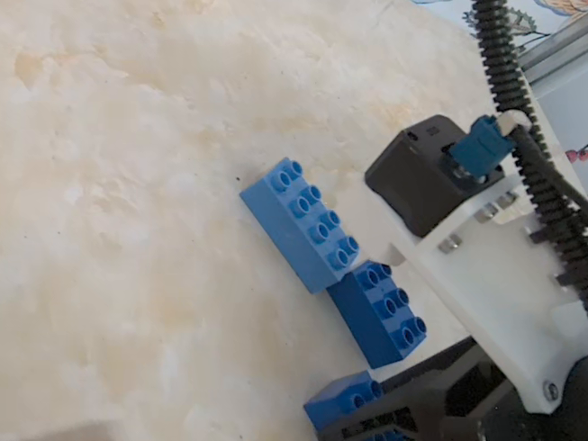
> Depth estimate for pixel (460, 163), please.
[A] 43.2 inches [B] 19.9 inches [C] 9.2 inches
C
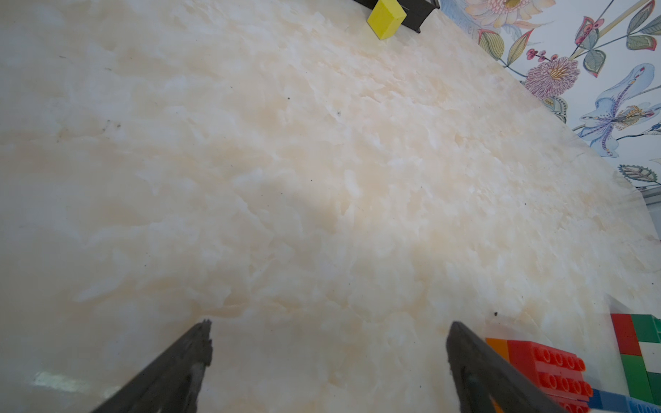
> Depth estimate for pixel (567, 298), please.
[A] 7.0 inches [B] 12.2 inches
B
